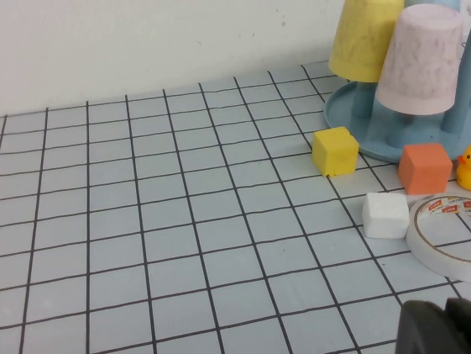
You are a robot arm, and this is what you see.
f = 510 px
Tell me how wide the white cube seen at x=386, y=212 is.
3.9 centimeters.
